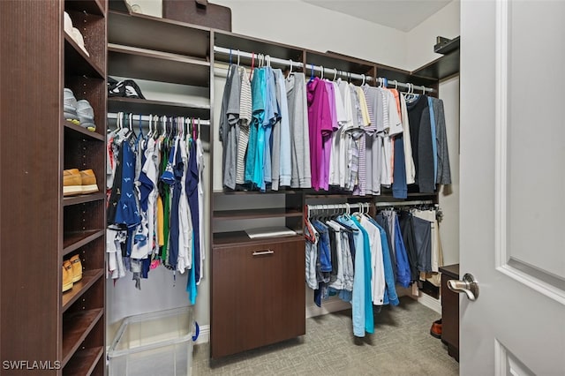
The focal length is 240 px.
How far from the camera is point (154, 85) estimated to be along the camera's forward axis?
174cm

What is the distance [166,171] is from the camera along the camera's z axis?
1.38 meters

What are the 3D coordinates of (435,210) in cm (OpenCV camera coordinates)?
(138, 20, 218)

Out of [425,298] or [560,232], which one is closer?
[560,232]

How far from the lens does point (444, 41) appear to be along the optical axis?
1809 mm

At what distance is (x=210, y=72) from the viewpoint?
152cm

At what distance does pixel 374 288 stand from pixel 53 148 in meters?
1.88

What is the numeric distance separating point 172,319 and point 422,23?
3.35 metres

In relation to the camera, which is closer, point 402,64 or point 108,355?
point 108,355

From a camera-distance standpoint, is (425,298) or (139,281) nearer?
(139,281)

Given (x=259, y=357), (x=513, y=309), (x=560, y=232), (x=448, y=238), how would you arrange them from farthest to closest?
(x=448, y=238) > (x=259, y=357) > (x=513, y=309) > (x=560, y=232)

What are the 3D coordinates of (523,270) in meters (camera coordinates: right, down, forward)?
(0.48, 0.17, 0.49)

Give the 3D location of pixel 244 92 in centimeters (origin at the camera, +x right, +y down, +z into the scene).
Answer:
(-23, -59, 148)

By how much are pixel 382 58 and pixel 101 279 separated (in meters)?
2.81

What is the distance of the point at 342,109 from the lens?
1634mm

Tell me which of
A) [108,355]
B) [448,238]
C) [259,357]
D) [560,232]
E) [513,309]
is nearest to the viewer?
[560,232]

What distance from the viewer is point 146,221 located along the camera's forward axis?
1371 mm

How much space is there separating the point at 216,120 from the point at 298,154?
2.52 ft

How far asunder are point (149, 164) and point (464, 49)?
145 cm

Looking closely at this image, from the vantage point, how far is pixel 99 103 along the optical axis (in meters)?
1.12

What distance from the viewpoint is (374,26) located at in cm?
235

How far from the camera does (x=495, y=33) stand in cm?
54

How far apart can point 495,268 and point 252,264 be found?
1.26 meters
